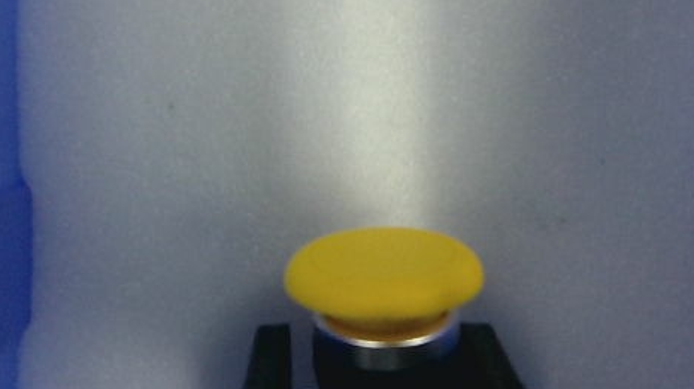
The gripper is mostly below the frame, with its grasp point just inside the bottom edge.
How far is the yellow-capped button from the end of the gripper fingers in inches?
Answer:
1.1
